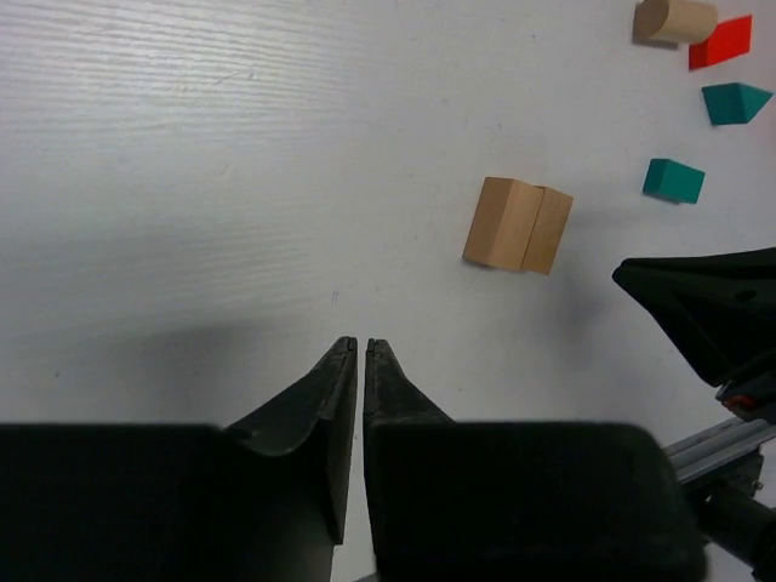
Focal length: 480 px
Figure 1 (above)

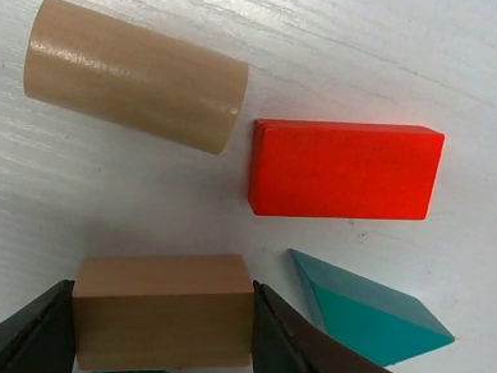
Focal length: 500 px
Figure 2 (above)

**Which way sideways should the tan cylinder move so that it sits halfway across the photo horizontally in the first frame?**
left

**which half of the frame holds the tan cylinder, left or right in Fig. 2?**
left

